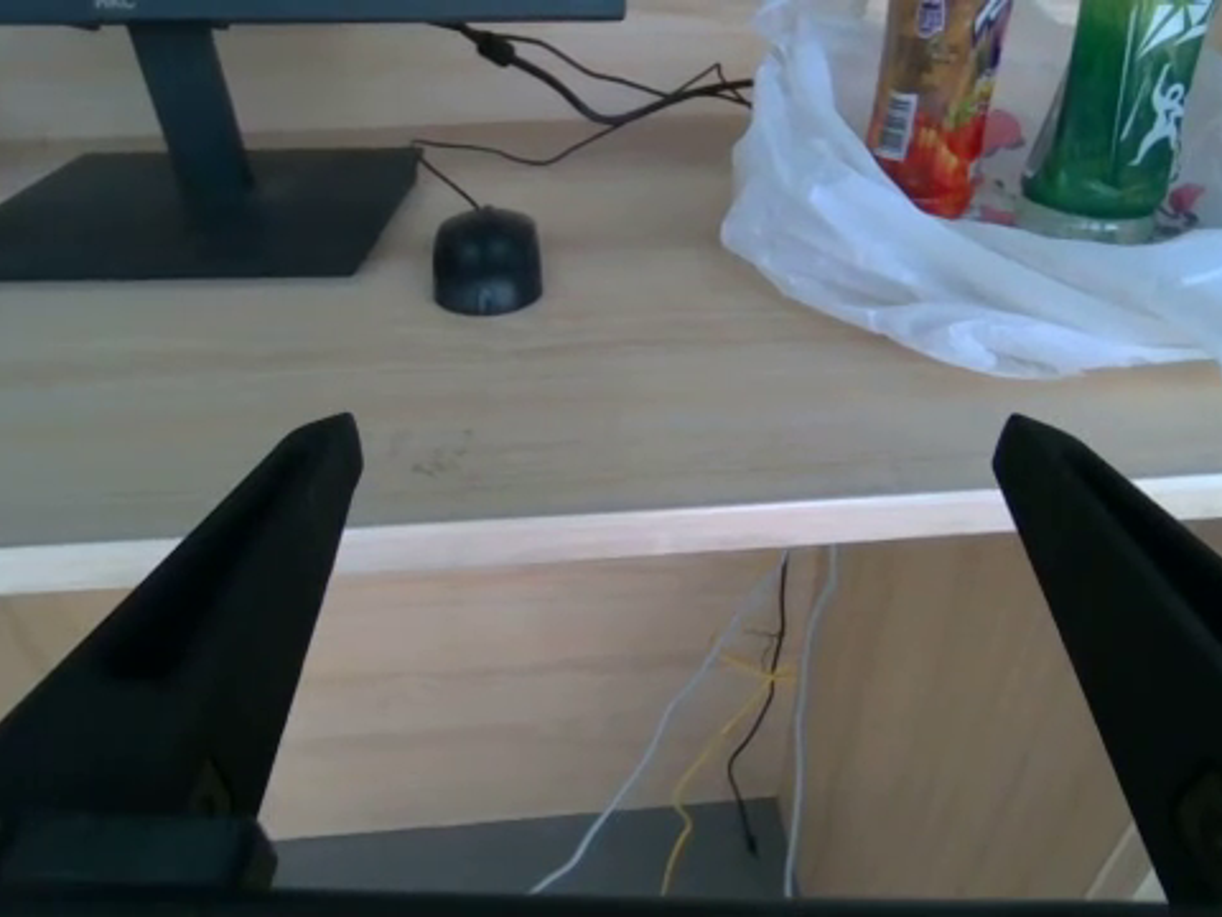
**Question:** With 12 o'clock as straight ahead, which is closer to the direction of the bottle @ [1101, 166] for a viewer at the camera looking where it looks: 9 o'clock or 3 o'clock?
a. 3 o'clock b. 9 o'clock
**Answer:** a. 3 o'clock

**Question:** If I'm facing the camera, should I look to my right or left of the mouse to find the bottle @ [1101, 166]?
a. left b. right
**Answer:** a. left

